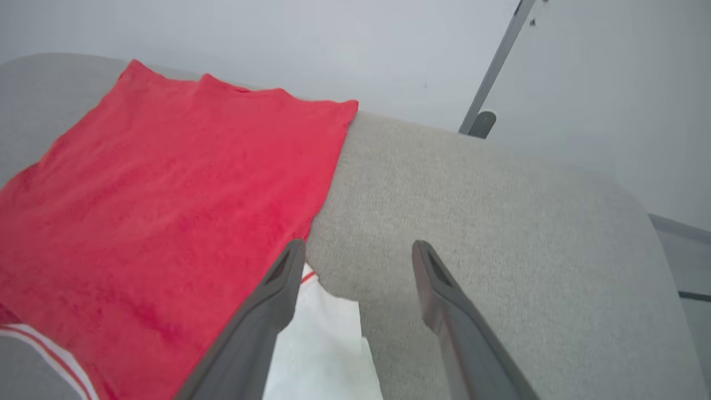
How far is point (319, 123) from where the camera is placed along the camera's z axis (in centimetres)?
37.0

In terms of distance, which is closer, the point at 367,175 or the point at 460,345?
the point at 460,345

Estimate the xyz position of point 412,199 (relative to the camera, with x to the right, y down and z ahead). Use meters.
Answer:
(0.063, -0.025, 0.306)

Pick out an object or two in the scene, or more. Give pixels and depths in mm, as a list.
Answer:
- garment (167, 205): 274 mm

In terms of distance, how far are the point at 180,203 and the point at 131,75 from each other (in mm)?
277

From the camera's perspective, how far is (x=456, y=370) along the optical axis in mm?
68

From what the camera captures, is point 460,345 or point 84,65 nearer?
point 460,345

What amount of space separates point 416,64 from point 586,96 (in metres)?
0.351

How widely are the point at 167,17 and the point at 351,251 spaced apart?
65.7 centimetres

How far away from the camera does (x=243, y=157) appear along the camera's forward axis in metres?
0.318

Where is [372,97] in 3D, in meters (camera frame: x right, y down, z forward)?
(0.036, -0.264, 0.586)

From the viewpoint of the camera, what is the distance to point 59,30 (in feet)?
2.058

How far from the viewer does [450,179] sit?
33.1 cm

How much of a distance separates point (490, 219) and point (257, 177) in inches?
10.34

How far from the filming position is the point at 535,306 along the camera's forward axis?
0.844 ft

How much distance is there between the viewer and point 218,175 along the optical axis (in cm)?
29.9

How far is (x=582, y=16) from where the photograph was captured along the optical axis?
43.1 centimetres

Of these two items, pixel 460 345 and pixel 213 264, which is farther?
pixel 213 264
